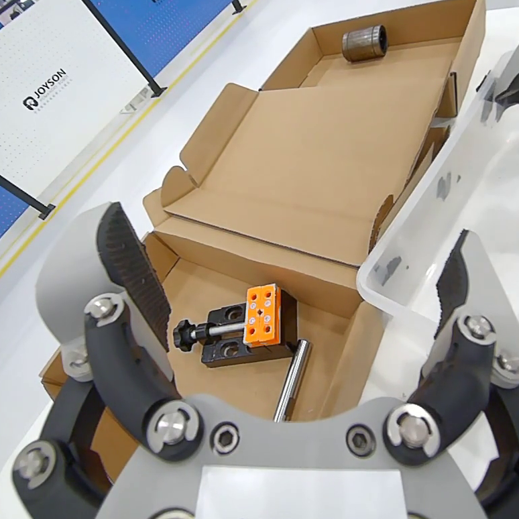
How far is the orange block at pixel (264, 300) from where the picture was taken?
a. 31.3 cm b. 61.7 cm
a.
